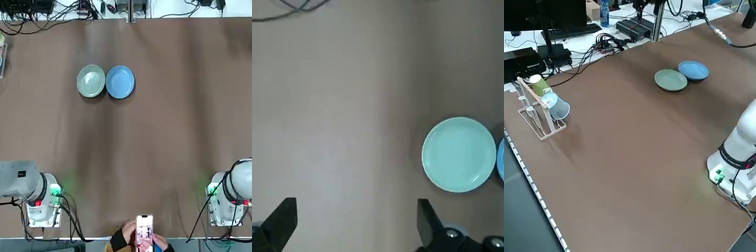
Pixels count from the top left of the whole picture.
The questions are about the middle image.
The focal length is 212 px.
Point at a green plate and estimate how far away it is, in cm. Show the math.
Position in the image: (459, 155)
Opposite edges: (459, 116), (459, 192)
Size in the image = 192 − 116 = 76 px
True size ≈ 20.4 cm
Distance = focal length × true size / size in the image = 212 × 20.4 / 76 = 56.9 cm
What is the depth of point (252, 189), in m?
0.580
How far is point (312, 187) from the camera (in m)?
0.581
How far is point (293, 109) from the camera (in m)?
0.573
